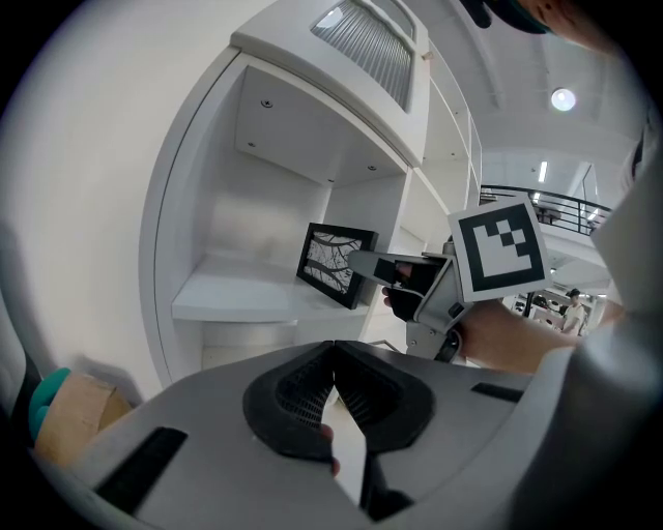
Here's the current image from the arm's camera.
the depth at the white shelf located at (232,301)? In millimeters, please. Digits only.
139

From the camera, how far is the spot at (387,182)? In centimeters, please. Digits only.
25.3

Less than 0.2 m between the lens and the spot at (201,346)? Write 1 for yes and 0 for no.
0

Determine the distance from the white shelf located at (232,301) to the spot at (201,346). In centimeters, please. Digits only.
28.6

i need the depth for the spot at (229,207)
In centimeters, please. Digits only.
29.1

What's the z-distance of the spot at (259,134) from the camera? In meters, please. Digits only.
0.196

